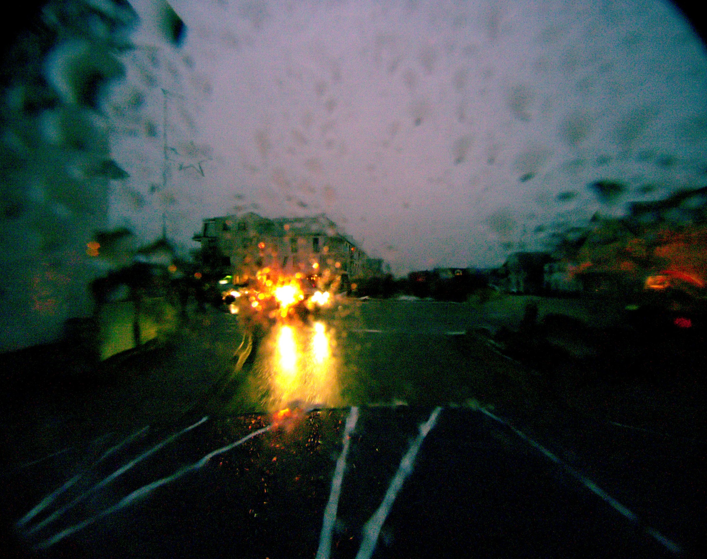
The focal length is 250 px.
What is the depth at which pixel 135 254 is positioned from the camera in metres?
8.15

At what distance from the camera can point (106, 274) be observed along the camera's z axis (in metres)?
5.93

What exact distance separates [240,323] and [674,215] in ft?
131

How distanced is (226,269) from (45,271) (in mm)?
43502

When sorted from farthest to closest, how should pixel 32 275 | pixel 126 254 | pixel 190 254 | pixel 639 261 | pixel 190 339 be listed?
pixel 190 254, pixel 639 261, pixel 126 254, pixel 190 339, pixel 32 275

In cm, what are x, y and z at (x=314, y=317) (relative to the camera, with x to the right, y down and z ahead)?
(-172, 167, 1083)

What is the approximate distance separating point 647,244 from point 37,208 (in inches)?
1753

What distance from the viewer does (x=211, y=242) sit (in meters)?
45.6

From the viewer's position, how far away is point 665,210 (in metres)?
29.6

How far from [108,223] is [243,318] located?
6001 mm

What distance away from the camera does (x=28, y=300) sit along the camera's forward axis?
14.7 feet

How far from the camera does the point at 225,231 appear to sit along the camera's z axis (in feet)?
147

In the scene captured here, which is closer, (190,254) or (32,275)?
(32,275)

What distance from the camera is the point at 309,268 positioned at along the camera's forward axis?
139 ft

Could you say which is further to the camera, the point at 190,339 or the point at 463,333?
the point at 463,333

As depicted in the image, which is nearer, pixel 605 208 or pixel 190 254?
pixel 605 208

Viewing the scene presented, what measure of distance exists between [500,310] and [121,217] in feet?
48.2

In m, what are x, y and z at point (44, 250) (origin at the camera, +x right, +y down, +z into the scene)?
(-5.78, -0.54, 4.71)

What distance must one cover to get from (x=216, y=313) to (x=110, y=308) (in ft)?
19.5

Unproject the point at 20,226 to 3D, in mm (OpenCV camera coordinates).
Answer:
(-5769, -921, 4362)

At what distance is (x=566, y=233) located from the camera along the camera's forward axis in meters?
45.0

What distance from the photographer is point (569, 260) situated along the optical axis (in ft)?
142

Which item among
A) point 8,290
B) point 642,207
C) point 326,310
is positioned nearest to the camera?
point 8,290
